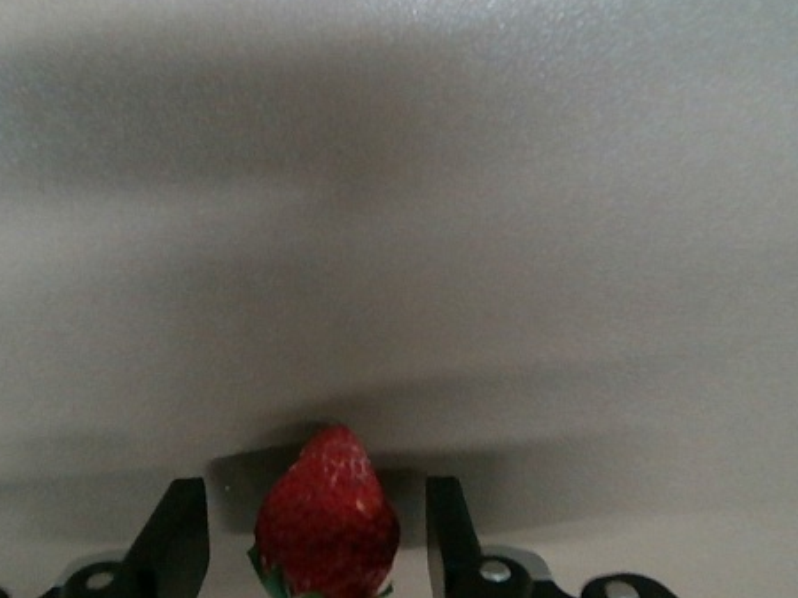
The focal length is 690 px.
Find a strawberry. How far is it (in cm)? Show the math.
Pixel: (327, 529)
Edges: (265, 501), (398, 545)
Span in pixels = sqrt((398 - 265)^2 + (545 - 501)^2) = 140 px
Actual span ≈ 2.9 cm
Distance from the camera = focal length * actual span / span in pixels = 690 * 2.9 / 140 = 14.3 cm
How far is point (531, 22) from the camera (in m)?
0.128
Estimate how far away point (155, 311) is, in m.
0.147
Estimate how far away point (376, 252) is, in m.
0.142
